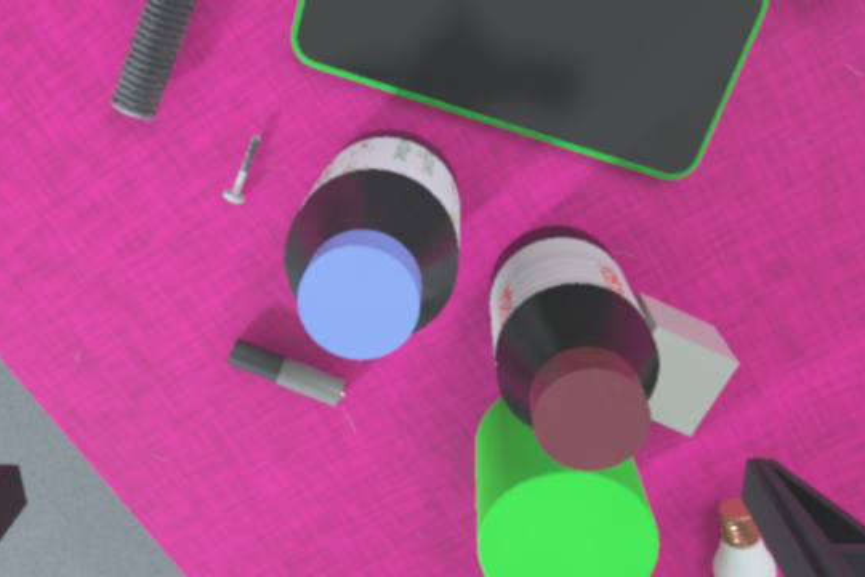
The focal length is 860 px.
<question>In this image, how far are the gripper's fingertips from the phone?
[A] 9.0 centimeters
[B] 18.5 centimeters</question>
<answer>B</answer>
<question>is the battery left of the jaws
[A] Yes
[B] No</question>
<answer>A</answer>
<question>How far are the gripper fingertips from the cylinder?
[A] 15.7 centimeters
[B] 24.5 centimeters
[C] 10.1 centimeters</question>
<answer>A</answer>
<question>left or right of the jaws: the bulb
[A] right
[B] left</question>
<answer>A</answer>
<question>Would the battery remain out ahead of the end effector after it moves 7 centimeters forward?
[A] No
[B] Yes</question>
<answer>B</answer>
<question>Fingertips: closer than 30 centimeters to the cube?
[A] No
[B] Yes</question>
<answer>B</answer>
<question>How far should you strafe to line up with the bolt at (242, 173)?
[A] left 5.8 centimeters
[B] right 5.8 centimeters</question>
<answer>A</answer>
